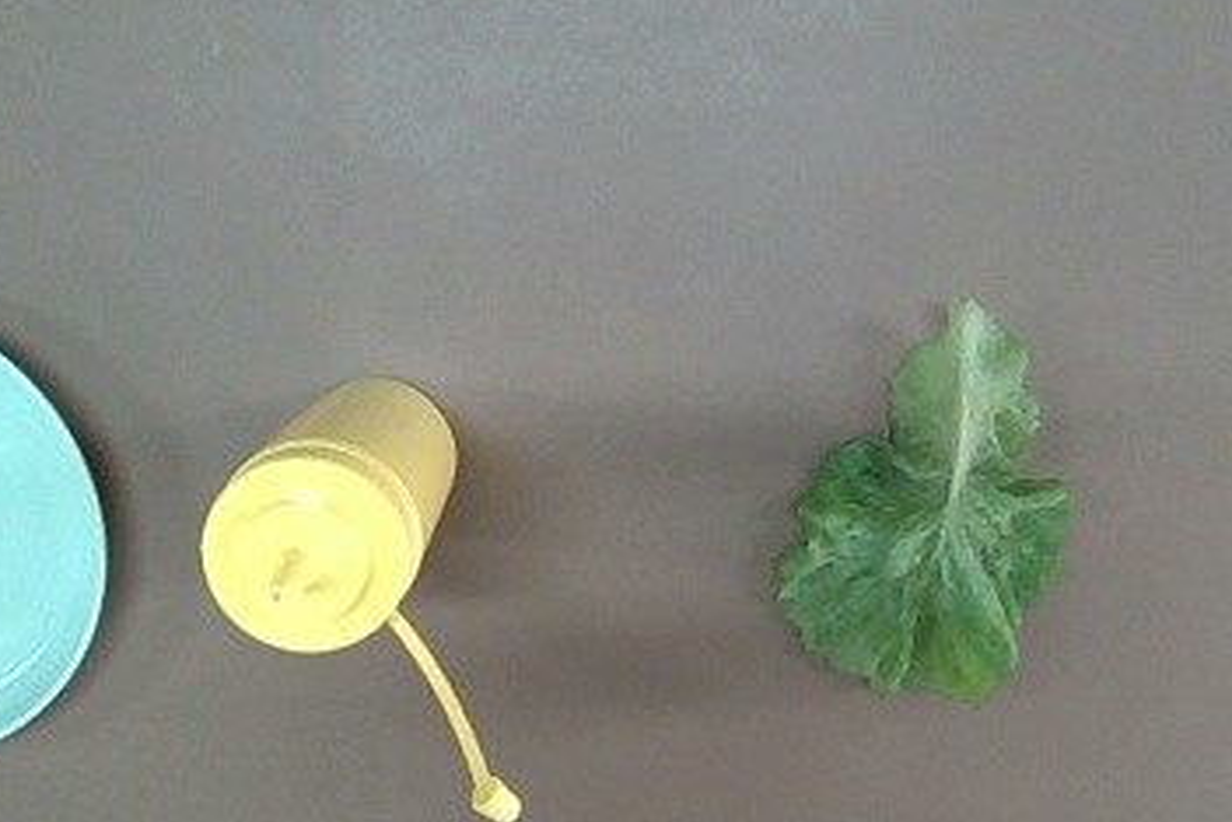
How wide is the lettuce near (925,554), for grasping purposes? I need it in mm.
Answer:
108
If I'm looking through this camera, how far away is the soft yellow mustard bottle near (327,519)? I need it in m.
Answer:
0.398
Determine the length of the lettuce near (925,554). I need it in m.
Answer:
0.159
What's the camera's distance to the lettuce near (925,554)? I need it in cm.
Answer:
57.1
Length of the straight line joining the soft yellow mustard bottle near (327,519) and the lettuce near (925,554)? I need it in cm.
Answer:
26.9
